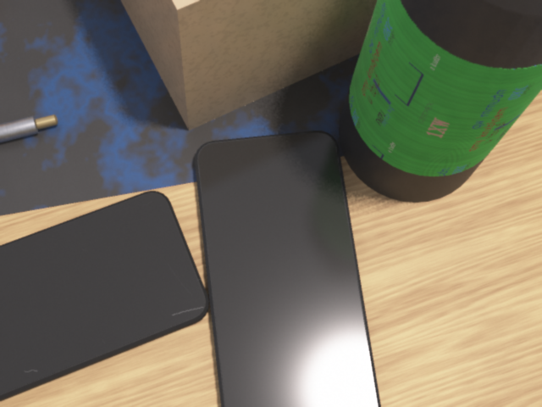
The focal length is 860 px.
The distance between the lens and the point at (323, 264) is forty-two centimetres.
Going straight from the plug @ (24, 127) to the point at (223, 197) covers eleven centimetres.
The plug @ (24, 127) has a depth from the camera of forty-three centimetres.
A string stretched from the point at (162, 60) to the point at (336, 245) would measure twelve centimetres.
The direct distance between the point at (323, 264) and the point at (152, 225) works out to nine centimetres.
